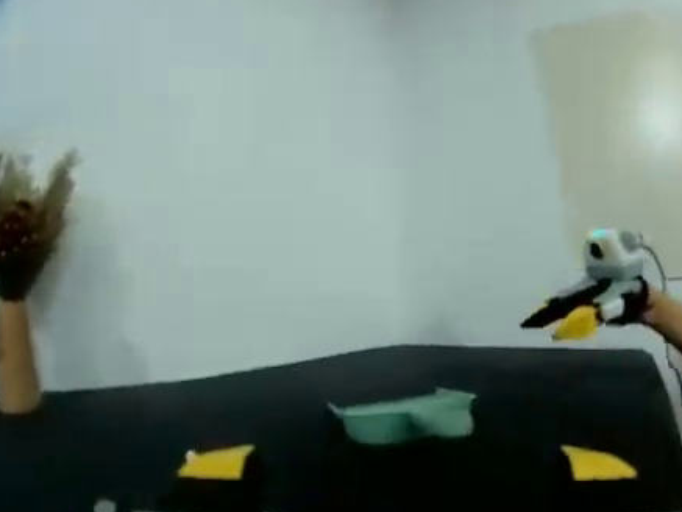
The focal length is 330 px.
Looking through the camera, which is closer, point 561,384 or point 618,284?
point 618,284

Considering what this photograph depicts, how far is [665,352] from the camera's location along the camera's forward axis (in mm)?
398

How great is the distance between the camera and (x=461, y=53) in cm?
84.2

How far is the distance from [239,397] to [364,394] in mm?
178

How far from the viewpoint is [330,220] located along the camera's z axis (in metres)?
0.819

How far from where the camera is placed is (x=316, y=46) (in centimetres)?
83.9

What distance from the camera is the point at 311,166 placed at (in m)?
0.796

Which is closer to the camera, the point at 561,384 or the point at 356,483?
the point at 356,483

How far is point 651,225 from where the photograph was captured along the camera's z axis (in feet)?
1.509

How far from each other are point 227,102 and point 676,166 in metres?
1.006

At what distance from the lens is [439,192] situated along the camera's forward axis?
0.874m

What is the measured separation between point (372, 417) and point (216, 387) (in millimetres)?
337

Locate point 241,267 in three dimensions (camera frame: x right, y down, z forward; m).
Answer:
(-0.206, 0.019, 0.651)

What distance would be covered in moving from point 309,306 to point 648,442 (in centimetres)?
68.8

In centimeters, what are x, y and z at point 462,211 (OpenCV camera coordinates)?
(31.5, -12.3, 81.7)

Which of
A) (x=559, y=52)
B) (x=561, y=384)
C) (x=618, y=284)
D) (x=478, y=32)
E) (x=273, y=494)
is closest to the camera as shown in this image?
(x=273, y=494)

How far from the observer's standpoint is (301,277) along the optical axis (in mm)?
746

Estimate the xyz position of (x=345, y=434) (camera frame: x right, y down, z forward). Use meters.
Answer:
(-0.001, 0.166, 0.275)

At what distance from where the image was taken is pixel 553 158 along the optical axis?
0.642m

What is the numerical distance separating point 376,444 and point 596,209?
0.680m

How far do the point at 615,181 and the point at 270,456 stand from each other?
0.800 meters

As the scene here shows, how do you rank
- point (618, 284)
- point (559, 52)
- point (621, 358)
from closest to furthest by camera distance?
point (618, 284) → point (621, 358) → point (559, 52)

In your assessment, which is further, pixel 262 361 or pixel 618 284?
pixel 262 361
